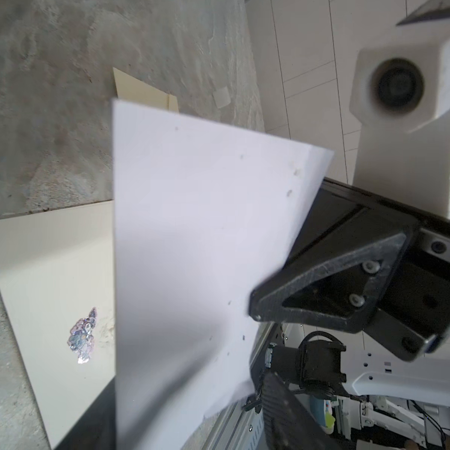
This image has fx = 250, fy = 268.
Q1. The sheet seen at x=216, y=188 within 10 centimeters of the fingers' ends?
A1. Yes.

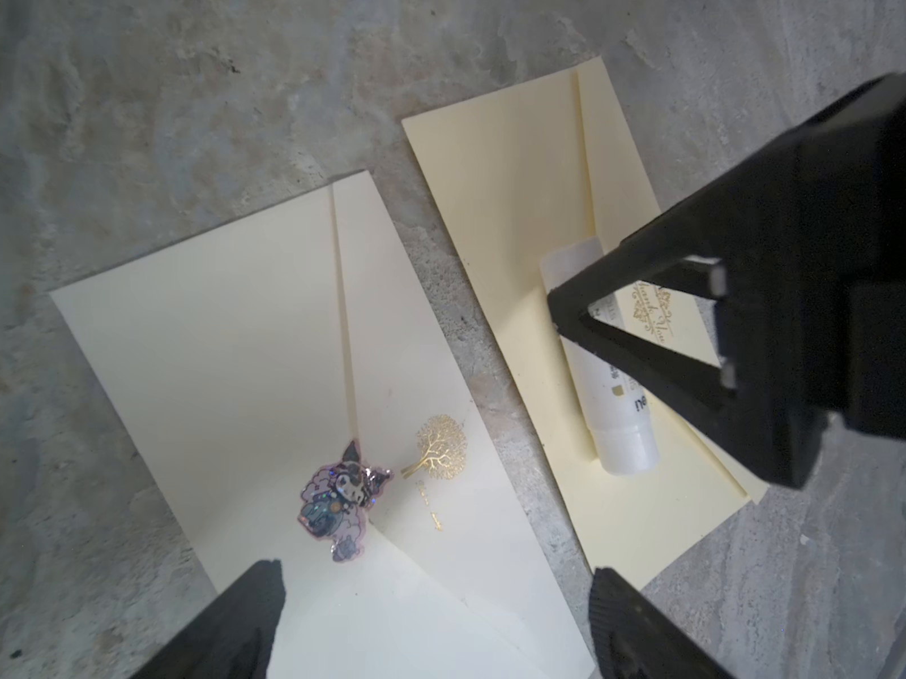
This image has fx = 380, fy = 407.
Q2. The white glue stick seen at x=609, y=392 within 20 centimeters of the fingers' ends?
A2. Yes.

